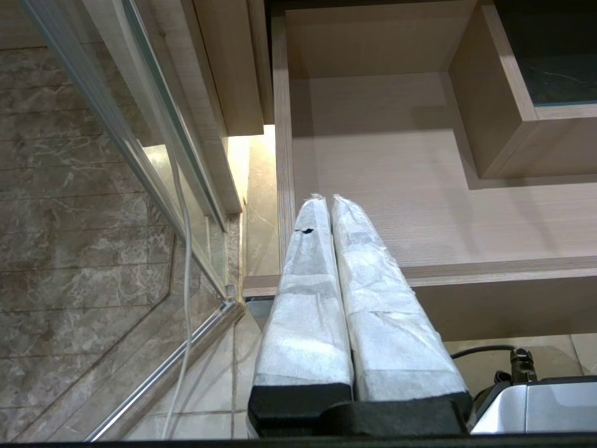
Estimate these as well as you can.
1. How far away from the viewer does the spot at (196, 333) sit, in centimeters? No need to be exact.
The spot at (196, 333) lies at roughly 61 centimeters from the camera.
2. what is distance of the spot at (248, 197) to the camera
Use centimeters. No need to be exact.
The spot at (248, 197) appears at a camera distance of 77 centimeters.
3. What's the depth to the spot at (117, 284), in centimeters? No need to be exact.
The camera sees the spot at (117, 284) at a depth of 66 centimeters.
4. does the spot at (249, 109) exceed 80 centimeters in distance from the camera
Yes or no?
no
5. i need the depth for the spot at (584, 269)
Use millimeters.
In this image, the depth of the spot at (584, 269) is roughly 333 millimeters.
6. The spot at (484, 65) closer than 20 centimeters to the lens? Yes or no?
no
